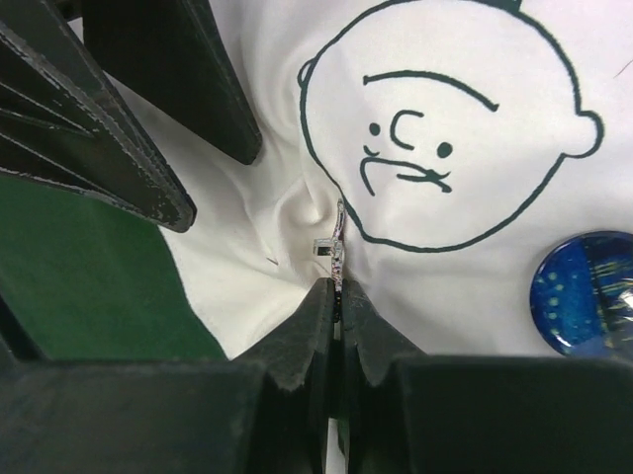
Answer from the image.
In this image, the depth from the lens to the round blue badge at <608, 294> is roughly 12.5 cm.
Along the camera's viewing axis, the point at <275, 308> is 17.7 cm out.
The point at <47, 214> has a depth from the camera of 24.0 cm.
